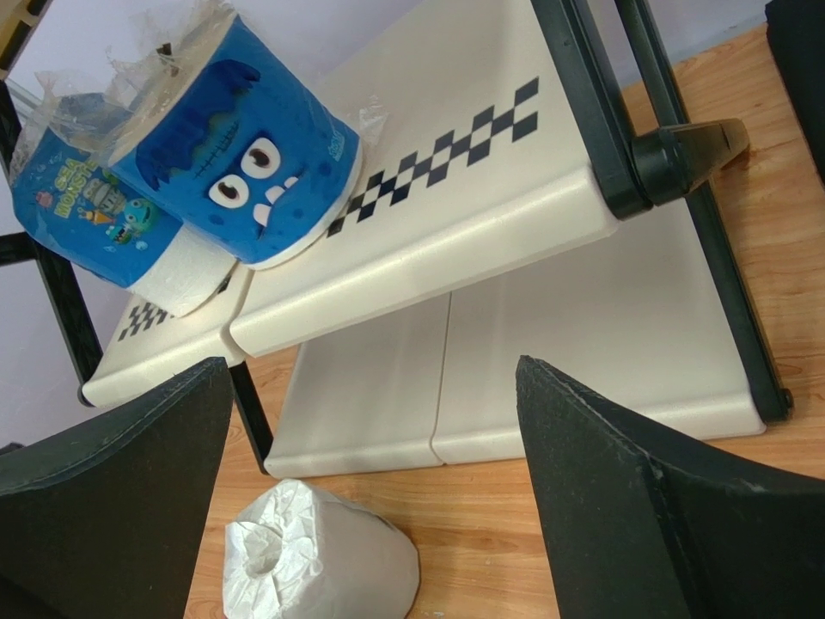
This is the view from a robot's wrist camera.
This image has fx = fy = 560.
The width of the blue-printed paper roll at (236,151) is 11.4 cm.
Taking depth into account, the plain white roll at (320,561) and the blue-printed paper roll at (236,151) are 26.1 cm apart.
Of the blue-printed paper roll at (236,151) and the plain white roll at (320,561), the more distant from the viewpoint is the plain white roll.
